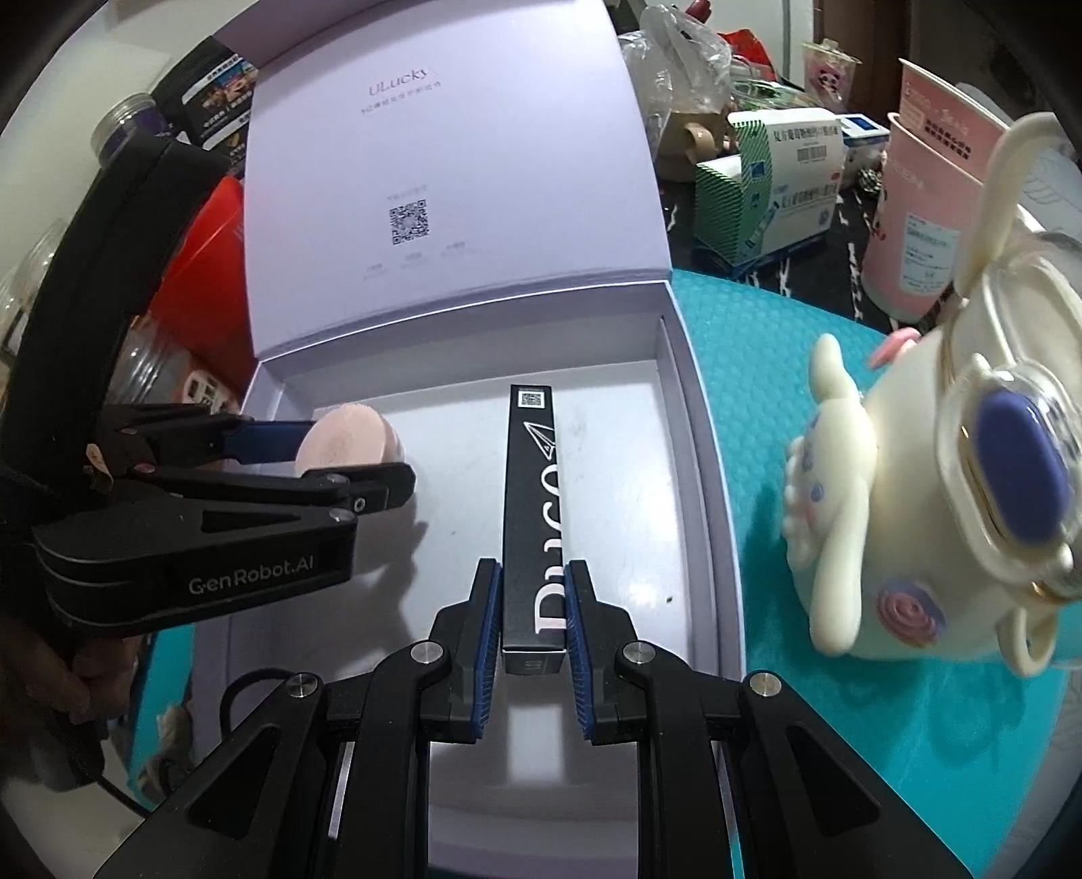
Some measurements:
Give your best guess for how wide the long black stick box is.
Around 17 millimeters.

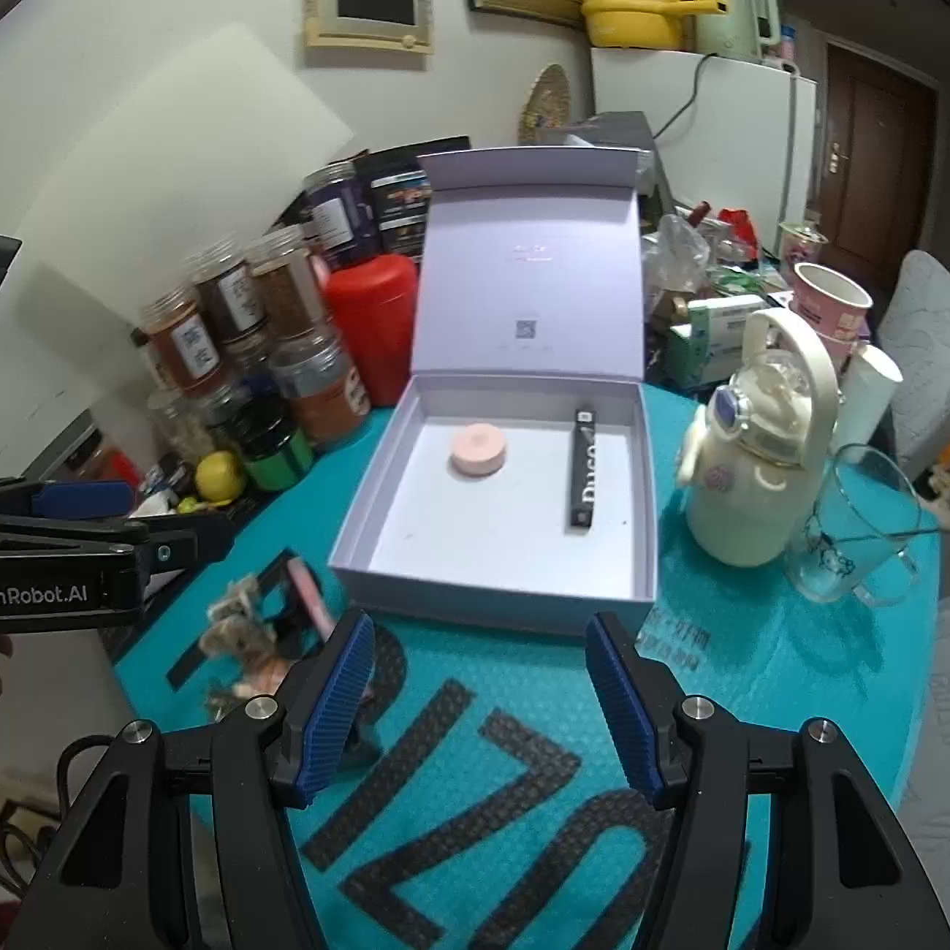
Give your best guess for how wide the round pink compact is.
Around 48 millimeters.

